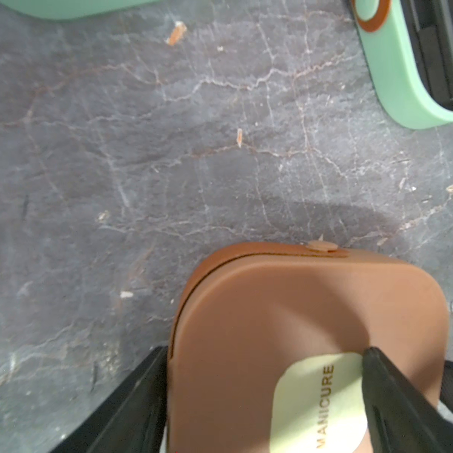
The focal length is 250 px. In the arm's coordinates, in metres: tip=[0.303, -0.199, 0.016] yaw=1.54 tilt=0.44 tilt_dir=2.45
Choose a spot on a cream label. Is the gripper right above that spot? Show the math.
Cream label: at (316, 399)
Spot straight below the gripper: (264, 363)
Offset right in the picture ≈ 0.016 m
Offset up in the picture ≈ -0.010 m
Picture right, in the arm's axes = (cos(yaw), sin(yaw)) = (cos(1.54), sin(1.54)) = (0.031, 1.000)
Picture up, in the arm's axes = (-sin(yaw), cos(yaw)) = (-1.000, 0.031)
Move = offset right · picture right + offset up · picture up = 0.016 · (0.031, 1.000) + (-0.010) · (-1.000, 0.031) = (0.010, 0.016) m
New position = tip + move = (0.303, -0.199) + (0.010, 0.016) = (0.313, -0.183) m
Length of the move = √(0.010² + 0.016²) = 0.019 m
Lined up (within 0.02 m)? 0.019 < 0.02, so yes
